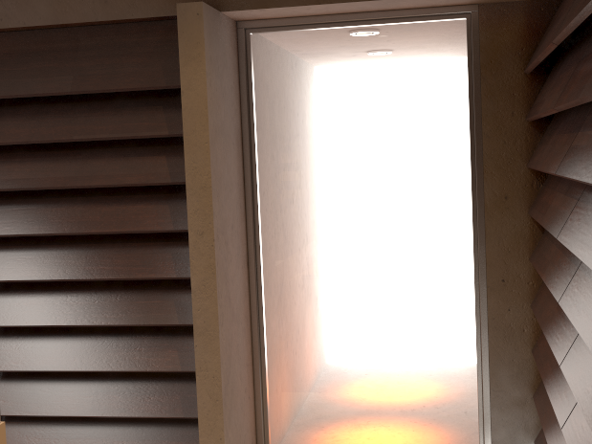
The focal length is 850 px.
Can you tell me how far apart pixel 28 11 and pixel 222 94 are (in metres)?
0.90

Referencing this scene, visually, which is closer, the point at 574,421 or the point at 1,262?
the point at 574,421

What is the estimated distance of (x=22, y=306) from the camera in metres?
3.57

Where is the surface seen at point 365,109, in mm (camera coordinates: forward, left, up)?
(3555, -294, 473)

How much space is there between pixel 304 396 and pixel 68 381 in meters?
1.01

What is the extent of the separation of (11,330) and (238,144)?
4.11ft

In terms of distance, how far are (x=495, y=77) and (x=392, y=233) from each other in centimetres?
77

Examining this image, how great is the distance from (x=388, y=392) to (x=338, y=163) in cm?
101

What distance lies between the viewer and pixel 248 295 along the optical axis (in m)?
3.66

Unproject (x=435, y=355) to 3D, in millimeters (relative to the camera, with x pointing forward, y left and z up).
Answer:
(3590, -591, -564)

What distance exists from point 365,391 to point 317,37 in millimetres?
1525

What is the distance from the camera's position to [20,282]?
362 cm

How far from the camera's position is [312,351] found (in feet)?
12.1

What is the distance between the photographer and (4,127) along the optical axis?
11.5 ft

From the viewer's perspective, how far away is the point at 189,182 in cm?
317

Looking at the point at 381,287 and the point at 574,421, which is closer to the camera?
the point at 574,421

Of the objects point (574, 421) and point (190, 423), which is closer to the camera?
point (574, 421)

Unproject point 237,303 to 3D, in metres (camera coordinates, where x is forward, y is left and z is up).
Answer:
(3.48, 0.24, -0.33)

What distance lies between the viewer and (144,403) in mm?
3492

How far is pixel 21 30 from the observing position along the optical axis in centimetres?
359

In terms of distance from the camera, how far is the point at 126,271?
344cm
